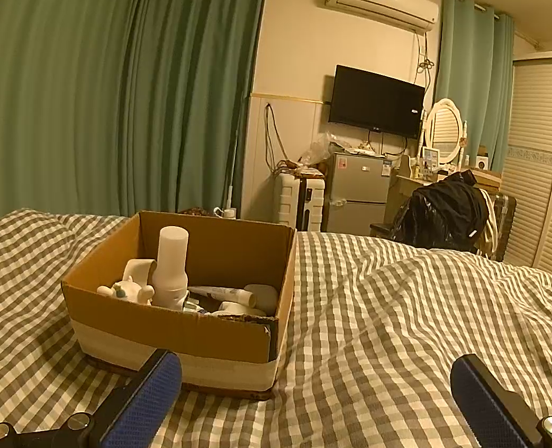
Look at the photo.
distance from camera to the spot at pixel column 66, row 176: 126 centimeters.
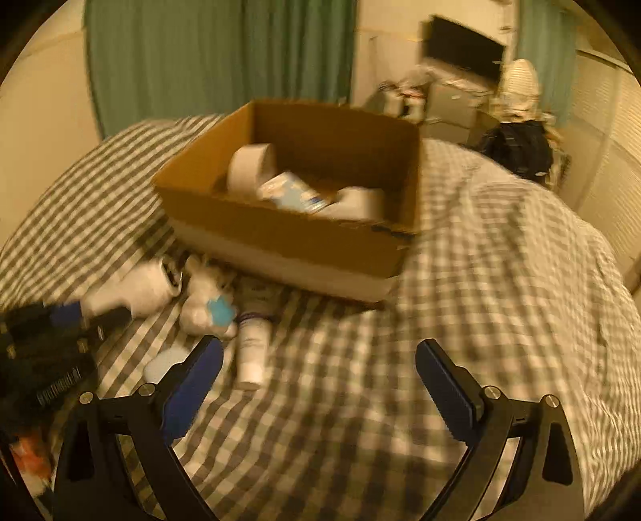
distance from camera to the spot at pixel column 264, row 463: 11 centimeters.
